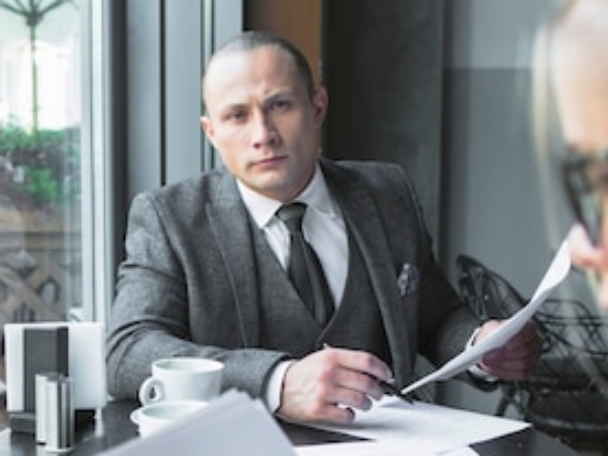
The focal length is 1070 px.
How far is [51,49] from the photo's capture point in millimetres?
2074

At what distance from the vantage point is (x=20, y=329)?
1.50 meters

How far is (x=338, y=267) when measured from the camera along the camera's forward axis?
2.01 meters

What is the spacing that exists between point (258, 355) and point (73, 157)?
2.58 ft

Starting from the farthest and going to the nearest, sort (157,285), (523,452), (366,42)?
(366,42)
(157,285)
(523,452)

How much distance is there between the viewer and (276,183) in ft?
6.33

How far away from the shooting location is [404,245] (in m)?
2.07

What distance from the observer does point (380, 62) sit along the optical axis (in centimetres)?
416

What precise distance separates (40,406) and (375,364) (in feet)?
1.50

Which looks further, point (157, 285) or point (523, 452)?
point (157, 285)

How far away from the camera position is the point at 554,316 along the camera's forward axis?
153 inches

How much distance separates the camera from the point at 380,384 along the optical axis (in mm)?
1554

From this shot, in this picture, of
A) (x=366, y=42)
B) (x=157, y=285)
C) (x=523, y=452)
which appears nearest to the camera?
(x=523, y=452)

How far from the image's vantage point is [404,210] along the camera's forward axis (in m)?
2.10

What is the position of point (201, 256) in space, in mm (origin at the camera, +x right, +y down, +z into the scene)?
(-179, 51, 1895)

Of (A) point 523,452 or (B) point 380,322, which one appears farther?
(B) point 380,322

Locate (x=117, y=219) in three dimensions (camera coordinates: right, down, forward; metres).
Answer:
(-0.38, -0.02, 2.23)

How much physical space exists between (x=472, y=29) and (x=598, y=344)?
4.68 feet

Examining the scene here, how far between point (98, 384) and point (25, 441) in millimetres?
136

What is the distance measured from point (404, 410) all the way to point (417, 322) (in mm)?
496

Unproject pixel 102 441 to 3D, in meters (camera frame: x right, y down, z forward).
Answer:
(-0.27, 0.29, 1.44)

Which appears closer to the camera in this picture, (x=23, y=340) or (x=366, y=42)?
(x=23, y=340)

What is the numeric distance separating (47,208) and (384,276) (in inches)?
26.4
